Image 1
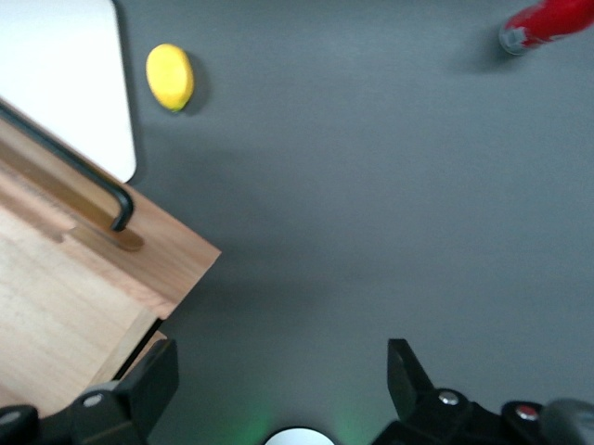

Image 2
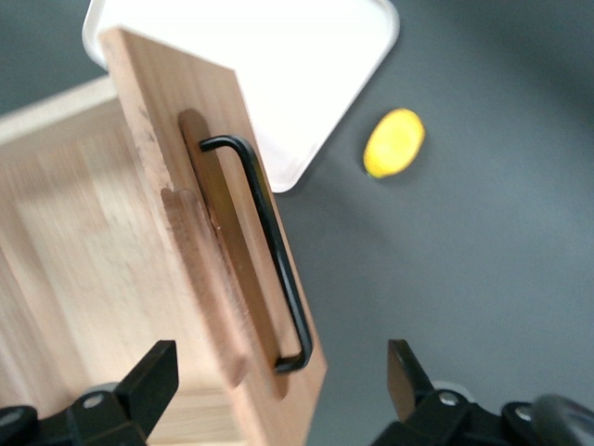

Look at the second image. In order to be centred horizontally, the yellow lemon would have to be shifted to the left.
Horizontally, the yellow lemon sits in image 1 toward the left.
